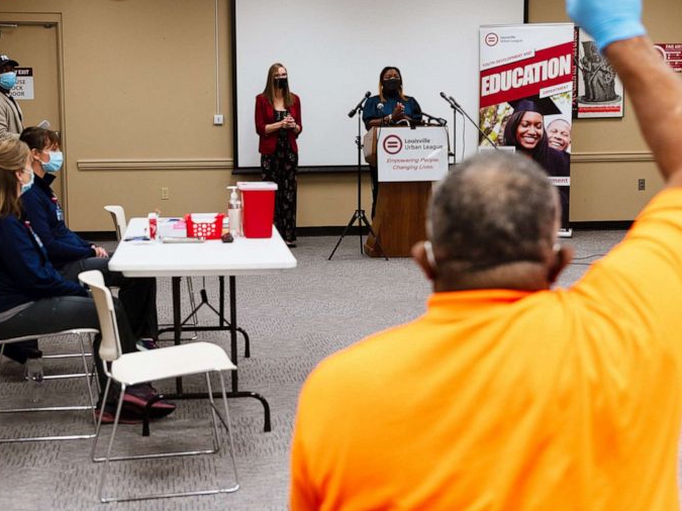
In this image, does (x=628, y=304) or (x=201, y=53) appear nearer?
(x=628, y=304)

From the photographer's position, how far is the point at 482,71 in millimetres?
9128

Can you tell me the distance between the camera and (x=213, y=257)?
150 inches

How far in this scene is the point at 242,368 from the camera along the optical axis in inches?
189

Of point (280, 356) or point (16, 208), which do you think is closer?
point (16, 208)

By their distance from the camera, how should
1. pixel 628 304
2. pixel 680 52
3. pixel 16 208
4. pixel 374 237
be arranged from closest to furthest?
pixel 628 304 < pixel 16 208 < pixel 374 237 < pixel 680 52

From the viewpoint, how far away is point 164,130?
906 centimetres

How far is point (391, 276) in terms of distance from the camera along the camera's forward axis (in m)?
7.23

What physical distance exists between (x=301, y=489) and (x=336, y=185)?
27.3 feet

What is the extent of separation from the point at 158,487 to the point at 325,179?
6176 mm

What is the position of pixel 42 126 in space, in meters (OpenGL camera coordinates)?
(-1.52, 0.66, -4.94)

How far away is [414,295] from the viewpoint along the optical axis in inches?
258

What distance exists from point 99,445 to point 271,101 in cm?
517

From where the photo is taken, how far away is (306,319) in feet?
19.1

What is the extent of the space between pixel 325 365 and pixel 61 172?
8.30 metres

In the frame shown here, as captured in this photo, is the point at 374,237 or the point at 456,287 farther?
the point at 374,237

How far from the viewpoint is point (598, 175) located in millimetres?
9780

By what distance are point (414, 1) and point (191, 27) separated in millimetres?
2084

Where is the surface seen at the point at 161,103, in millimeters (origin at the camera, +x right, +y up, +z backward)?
(-1662, 1406, -9026)

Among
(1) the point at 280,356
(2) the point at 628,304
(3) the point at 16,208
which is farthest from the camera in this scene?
(1) the point at 280,356

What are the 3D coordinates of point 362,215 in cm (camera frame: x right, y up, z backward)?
(17, 33, -803)

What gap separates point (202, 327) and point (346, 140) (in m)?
4.46

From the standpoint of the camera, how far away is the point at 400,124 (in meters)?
7.81
